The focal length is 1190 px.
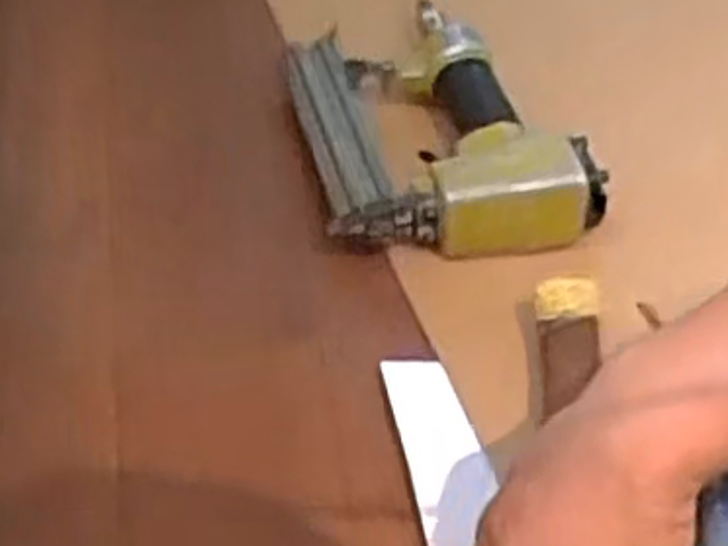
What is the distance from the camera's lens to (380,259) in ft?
2.541

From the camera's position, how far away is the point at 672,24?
130.5 cm

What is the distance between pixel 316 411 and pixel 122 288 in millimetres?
147

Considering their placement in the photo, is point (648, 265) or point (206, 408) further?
point (648, 265)

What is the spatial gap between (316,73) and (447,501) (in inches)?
14.20

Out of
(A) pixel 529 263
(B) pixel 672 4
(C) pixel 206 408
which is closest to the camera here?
(C) pixel 206 408

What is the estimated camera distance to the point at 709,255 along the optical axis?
80.5 centimetres

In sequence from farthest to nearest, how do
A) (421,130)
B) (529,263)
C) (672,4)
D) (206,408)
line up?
(672,4) → (421,130) → (529,263) → (206,408)

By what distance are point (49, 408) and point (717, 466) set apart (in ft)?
1.350

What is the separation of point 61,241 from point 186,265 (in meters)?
0.090

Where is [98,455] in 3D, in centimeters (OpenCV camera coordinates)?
(-15.5, 10.6, 68.4)

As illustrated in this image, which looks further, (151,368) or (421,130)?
(421,130)

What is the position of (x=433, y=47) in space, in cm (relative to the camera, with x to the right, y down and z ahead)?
(4.9, -15.9, 86.7)

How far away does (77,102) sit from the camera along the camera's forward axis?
1107 mm

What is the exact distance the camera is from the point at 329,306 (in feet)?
2.474

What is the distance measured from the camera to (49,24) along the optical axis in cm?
108.3

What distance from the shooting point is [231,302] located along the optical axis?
2.427 feet

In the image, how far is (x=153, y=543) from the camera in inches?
24.91

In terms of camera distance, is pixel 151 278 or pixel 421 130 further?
pixel 421 130

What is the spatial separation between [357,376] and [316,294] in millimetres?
64

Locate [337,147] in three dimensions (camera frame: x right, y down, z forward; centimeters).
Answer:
(-1.9, -8.7, 84.2)

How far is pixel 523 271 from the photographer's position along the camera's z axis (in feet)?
2.563

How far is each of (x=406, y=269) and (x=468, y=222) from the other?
0.050 metres
